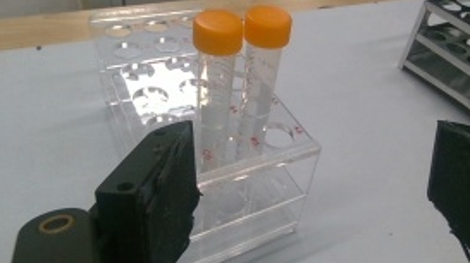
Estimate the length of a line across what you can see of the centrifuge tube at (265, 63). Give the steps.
True size ≈ 6.4 cm
Edges: (260, 150), (269, 7)
Apparent size = √((269 - 260)² + (150 - 7)²) = 143 px
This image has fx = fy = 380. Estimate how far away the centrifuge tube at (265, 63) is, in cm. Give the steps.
Depth = focal length × true size / apparent size = 380 × 6.4 / 143 = 17.0 cm
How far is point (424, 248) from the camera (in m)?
0.23
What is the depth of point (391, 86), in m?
0.36
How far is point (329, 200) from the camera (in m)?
0.25
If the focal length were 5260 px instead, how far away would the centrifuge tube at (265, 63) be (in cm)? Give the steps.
Depth = focal length × true size / apparent size = 5260 × 6.4 / 143 = 235.4 cm
